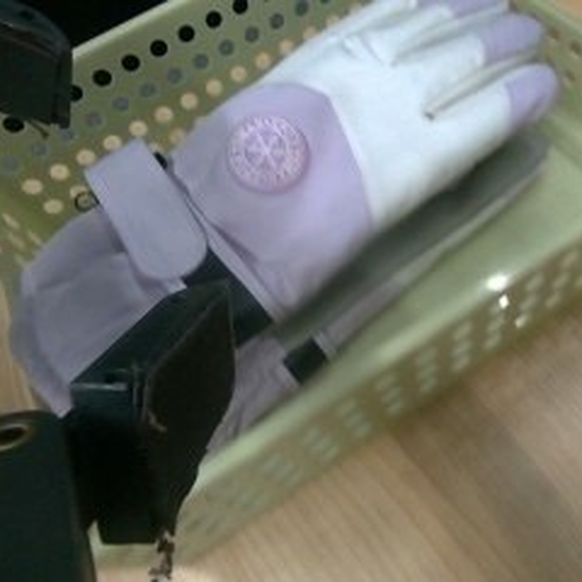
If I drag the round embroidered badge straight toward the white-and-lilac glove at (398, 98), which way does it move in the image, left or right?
Right
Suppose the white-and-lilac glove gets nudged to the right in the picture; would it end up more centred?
No
